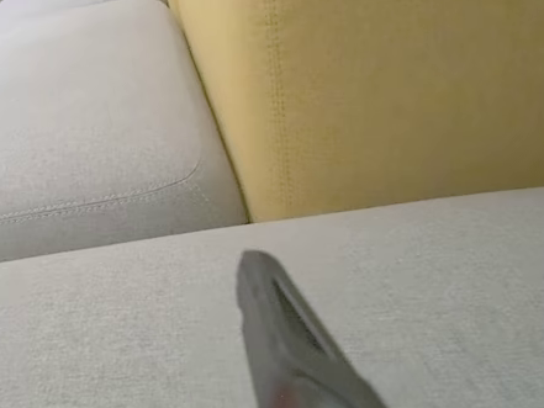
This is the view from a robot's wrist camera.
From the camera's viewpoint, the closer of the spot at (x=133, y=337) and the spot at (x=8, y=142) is the spot at (x=133, y=337).
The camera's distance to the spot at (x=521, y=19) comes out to 52 centimeters.
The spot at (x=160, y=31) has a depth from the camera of 115 centimeters.
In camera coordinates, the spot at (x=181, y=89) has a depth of 83 centimeters.
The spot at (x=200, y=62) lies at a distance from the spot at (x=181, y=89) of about 9 centimeters.
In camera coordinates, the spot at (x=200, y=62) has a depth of 90 centimeters.
